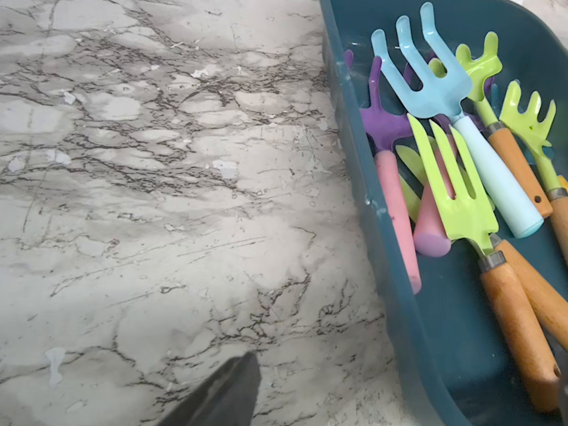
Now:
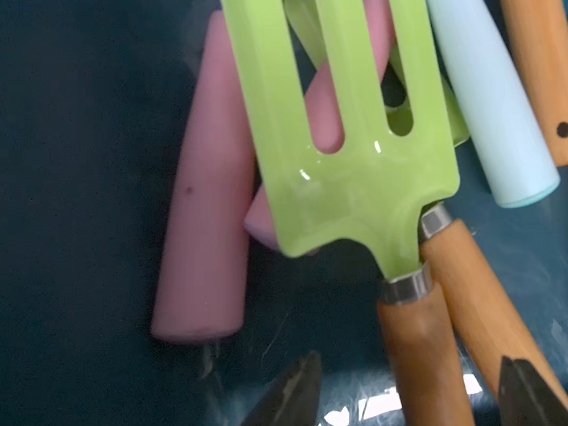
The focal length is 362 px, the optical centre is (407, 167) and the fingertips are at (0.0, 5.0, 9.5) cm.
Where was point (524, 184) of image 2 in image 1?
[527, 222]
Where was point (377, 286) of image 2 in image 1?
[477, 265]
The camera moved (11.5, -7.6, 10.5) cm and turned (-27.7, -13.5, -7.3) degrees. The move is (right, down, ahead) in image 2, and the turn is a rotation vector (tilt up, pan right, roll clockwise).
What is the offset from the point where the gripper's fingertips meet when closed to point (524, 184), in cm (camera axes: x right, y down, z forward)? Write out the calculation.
Same point in image 1: (527, 222)
Lens distortion: small
With the camera's turn undone = (527, 222) rotated by (27.7, 13.5, 7.3) degrees = (642, 61)
Shift in y = 61 - 184 = -123 px
Pixels from centre = 61 - 167 = -106 px
Depth = (focal length * move down - pixels from centre * move ahead) / shift = (362 * (-7.6) - (-106) * 10.5) / (-123) = (-2751.2 - (-1113)) / (-123) = -1638.2 / (-123) = 13.3 cm
Right of the camera = (x - centre x) * depth / focal length = (524 - 407) * 13.3 / 362 = 4.3 cm
Down from the camera = (y - centre y) * depth / focal length = (184 - 167) * 13.3 / 362 = 0.6 cm
Offset = (right, down, depth) - fingertips = (4.3, 0.6, 13.3) - (0.0, 5.0, 9.5) = (4.3, -4.4, 3.8) cm
Would closing now pinch that exact spot? no
